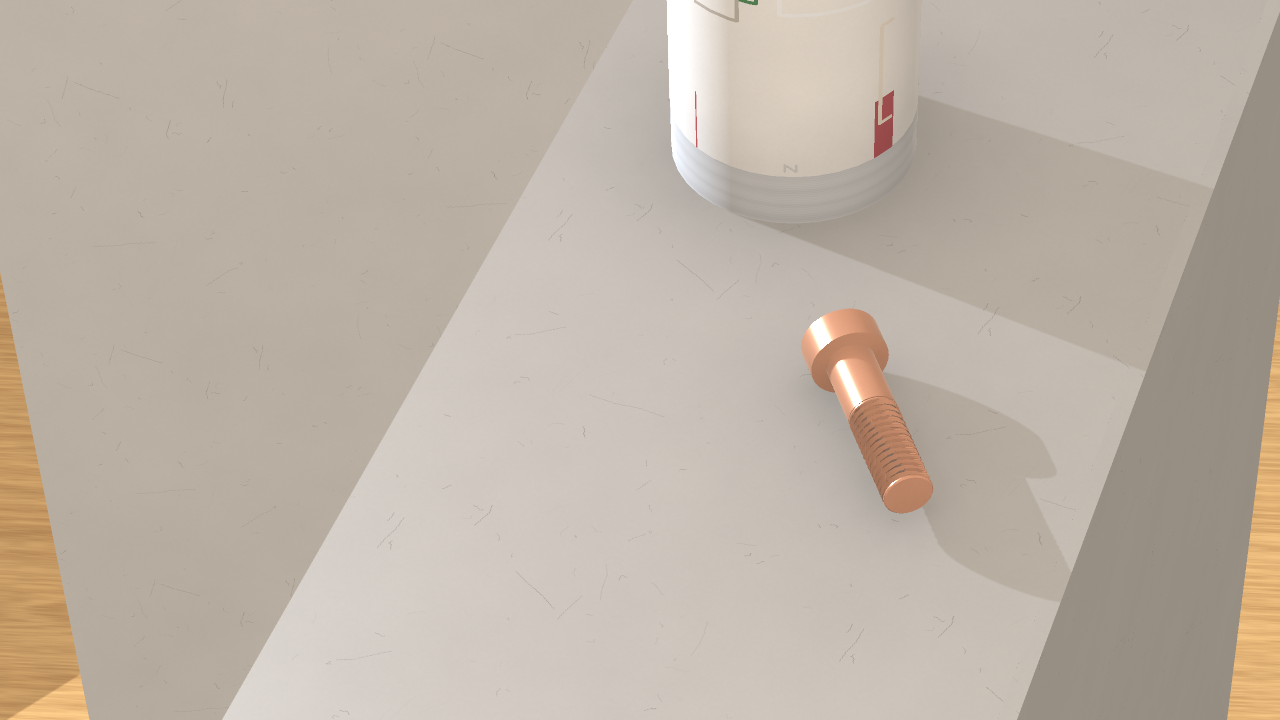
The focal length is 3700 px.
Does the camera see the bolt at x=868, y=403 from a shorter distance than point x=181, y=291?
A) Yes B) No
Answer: A
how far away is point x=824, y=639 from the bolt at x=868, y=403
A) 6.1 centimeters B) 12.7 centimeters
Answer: A
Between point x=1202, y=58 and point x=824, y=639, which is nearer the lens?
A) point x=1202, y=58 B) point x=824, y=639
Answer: B
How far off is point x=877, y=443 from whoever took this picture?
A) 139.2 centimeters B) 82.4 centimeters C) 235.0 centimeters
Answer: B
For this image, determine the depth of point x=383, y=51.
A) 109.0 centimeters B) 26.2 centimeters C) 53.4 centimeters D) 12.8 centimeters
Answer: A
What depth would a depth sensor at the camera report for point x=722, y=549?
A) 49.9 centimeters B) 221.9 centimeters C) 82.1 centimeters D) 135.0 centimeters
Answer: C
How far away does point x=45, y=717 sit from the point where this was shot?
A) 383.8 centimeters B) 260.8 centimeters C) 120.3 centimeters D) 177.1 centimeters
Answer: B
